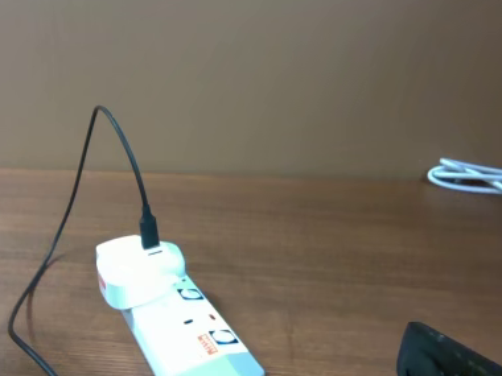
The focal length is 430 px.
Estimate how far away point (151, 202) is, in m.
0.558
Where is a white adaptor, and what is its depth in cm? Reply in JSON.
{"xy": [206, 370], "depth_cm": 28.5}
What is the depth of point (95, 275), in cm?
41.7
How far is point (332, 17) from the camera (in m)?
0.537
